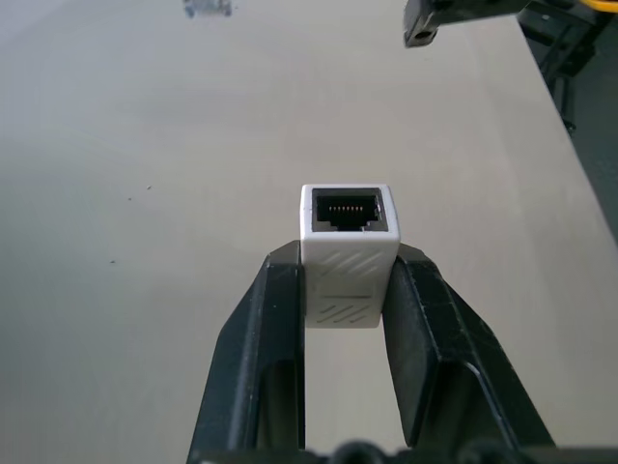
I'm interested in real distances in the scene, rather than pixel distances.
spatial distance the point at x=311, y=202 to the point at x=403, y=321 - 32 millimeters
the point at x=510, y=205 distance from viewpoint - 187 millimeters
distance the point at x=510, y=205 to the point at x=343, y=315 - 133 millimeters
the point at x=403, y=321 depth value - 75 millimeters
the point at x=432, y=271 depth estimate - 79 millimeters
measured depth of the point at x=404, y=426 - 70 millimeters
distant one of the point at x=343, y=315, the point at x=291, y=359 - the point at x=343, y=315
